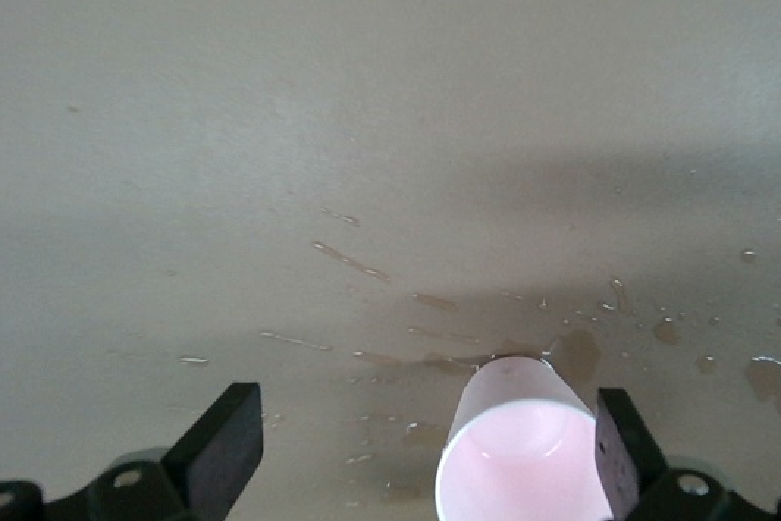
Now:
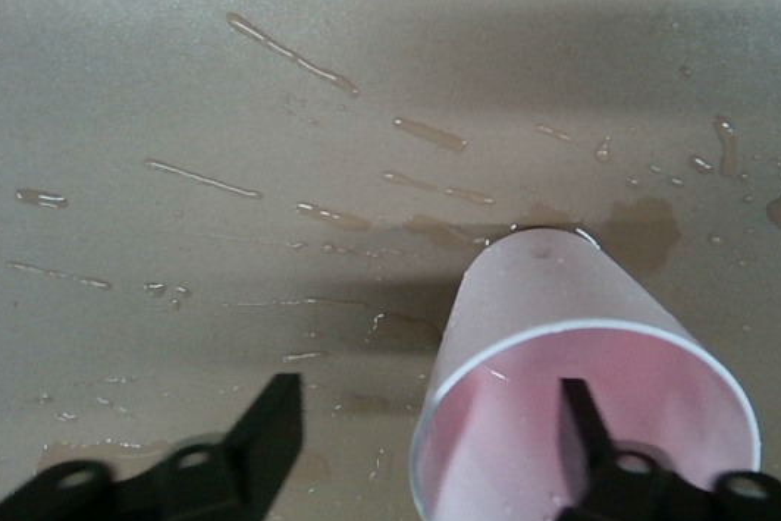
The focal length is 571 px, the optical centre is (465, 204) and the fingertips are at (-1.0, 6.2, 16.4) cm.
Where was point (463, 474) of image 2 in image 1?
[469, 513]
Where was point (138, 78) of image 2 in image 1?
[258, 282]
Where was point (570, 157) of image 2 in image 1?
[523, 309]
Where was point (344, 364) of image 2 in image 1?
[387, 463]
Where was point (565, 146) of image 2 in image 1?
[519, 302]
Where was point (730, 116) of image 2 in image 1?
[618, 276]
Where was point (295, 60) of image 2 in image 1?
[352, 265]
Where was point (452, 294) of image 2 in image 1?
[456, 404]
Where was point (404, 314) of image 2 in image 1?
[426, 423]
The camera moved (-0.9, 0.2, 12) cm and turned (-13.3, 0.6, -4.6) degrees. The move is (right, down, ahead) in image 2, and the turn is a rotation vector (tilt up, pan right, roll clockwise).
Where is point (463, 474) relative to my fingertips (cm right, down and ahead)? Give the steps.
Same point in image 1: (469, 513)
Lens distortion: small
Without the rotation = (469, 513) rotated by (13.3, -0.6, 4.6) degrees = (445, 358)
Shift in y = 358 − 474 = -116 px
Pixels from centre = 358 − 204 = 154 px
Depth = (focal length × move down − pixels from centre × move ahead) / shift = (571 × 0.2 − 154 × 12) / (-116) = (114.2 − 1848) / (-116) = -1733.8 / (-116) = 14.9 cm
Right of the camera = (x − centre x) × depth / focal length = (463 − 465) × 14.9 / 571 = -0.1 cm
Down from the camera = (y − centre y) × depth / focal length = (474 − 204) × 14.9 / 571 = 7.0 cm
Offset = (right, down, depth) − fingertips = (-0.1, 7.0, 14.9) − (-1.0, 6.2, 16.4) = (0.9, 0.8, -1.5) cm
Is that point where the fingertips would close? yes
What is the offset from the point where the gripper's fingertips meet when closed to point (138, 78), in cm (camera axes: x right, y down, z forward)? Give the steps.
Same point in image 1: (258, 282)
Lens distortion: small
Without the rotation = (258, 282) rotated by (13.3, -0.6, 4.6) degrees = (251, 132)
Shift in x = 251 − 138 = 113 px
Pixels from centre = 251 − 465 = -214 px
Depth = (focal length × move right − pixels from centre × move ahead) / shift = (571 × (-0.9) − (-214) × 12) / 113 = (-513.9 − (-2568)) / 113 = 2054.1 / 113 = 18.2 cm
Right of the camera = (x − centre x) × depth / focal length = (138 − 465) × 18.2 / 571 = -10.4 cm
Down from the camera = (y − centre y) × depth / focal length = (78 − 204) × 18.2 / 571 = -4.0 cm
Offset = (right, down, depth) − fingertips = (-10.4, -4.0, 18.2) − (-1.0, 6.2, 16.4) = (-9.4, -10.2, 1.8) cm
Is that point where the fingertips would close? no
